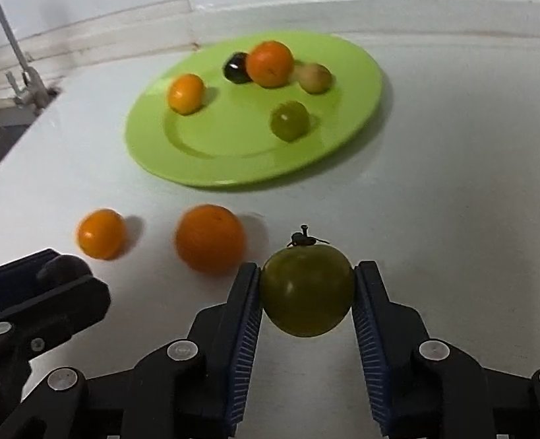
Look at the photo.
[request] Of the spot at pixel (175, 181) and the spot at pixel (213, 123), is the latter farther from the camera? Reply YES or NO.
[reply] YES
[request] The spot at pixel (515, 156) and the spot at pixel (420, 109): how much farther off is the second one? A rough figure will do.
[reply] About 0.05 m
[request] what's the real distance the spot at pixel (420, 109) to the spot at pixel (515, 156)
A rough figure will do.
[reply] About 0.09 m
